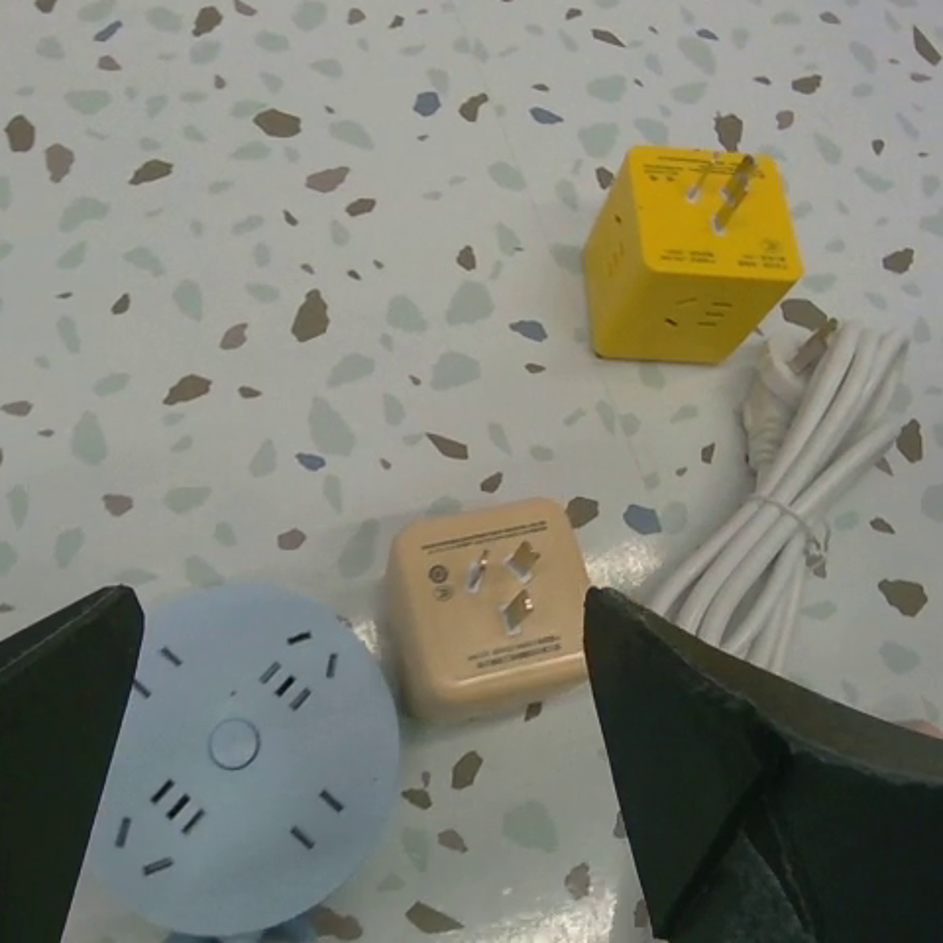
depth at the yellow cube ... 11 inches.
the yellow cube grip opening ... 3 inches.
